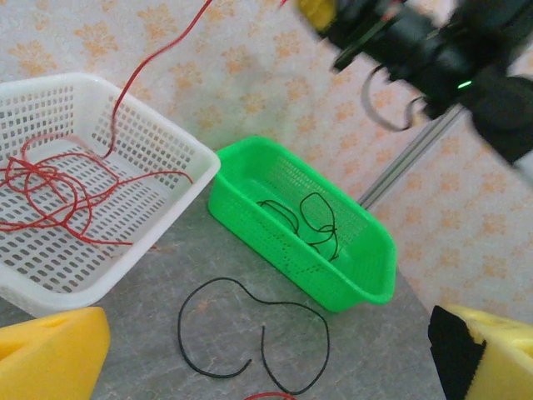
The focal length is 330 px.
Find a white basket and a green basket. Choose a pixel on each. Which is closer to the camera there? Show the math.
White basket: pixel (52, 272), depth ~ 36.3 cm
Green basket: pixel (260, 171), depth ~ 73.8 cm
Comparison: 36.3 < 73.8
Closer to the camera: white basket
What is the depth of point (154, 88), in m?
0.568
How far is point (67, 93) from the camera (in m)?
0.482
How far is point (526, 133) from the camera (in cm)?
26.0
